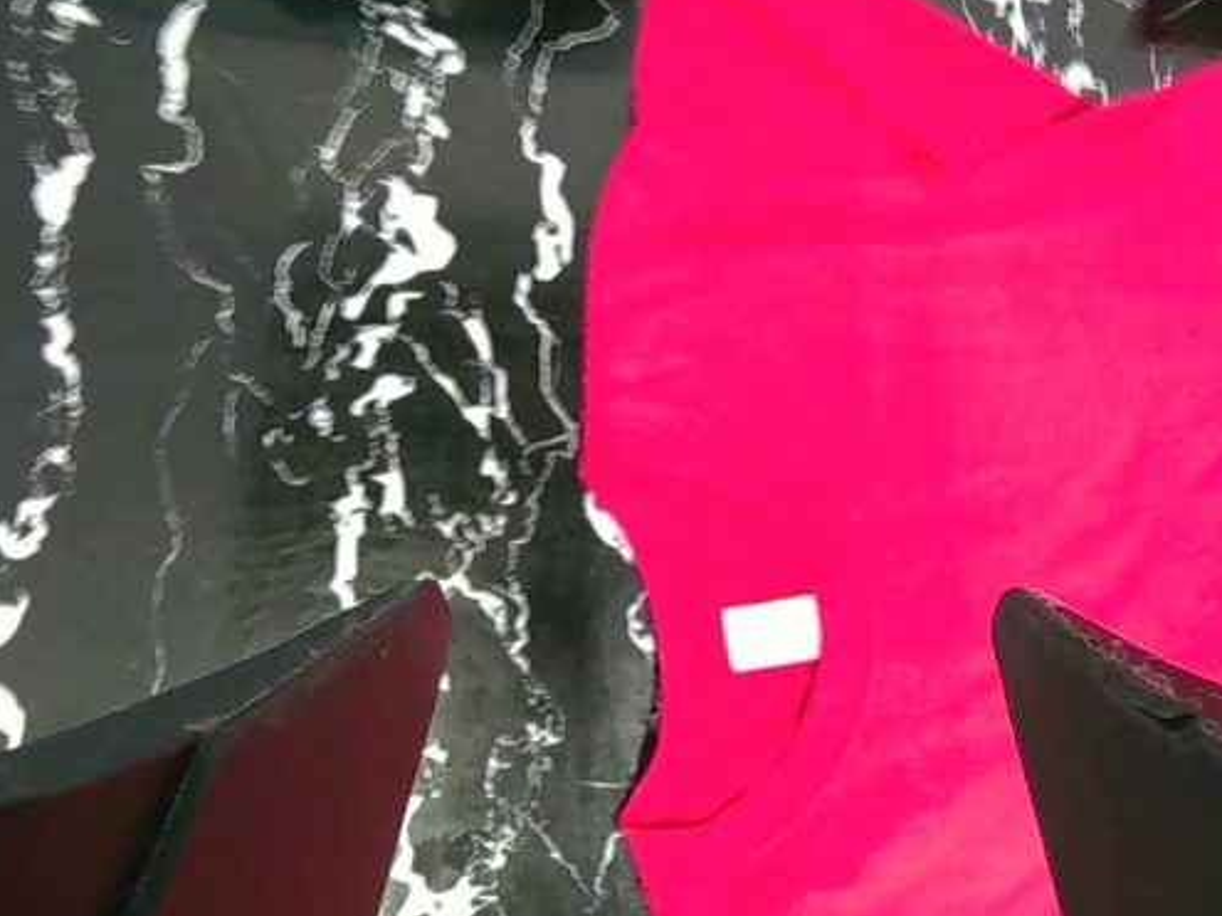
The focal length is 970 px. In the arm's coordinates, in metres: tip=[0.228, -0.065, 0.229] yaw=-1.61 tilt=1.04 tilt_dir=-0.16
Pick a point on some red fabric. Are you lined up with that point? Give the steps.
Red fabric: pixel (951, 334)
Spot straight below the gripper: (608, 631)
Gap right in the picture: about 0.140 m
Gap up in the picture: about 0.127 m
Picture right, in the arm's axes = (cos(yaw), sin(yaw)) = (cos(-1.61), sin(-1.61)) = (-0.039, -0.999)
Picture up, in the arm's axes = (-sin(yaw), cos(yaw)) = (0.999, -0.039)
Move = gap right * picture right + gap up * picture up = 0.140 * (-0.039, -0.999) + 0.127 * (0.999, -0.039) = (0.121, -0.145) m
New position = tip + move = (0.228, -0.065) + (0.121, -0.145) = (0.349, -0.210) m
Distance to move = sqrt(0.121^2 + (-0.145)^2) = 0.189 m
Lined up (within 0.02 m)? 0.189 >= 0.02, so no
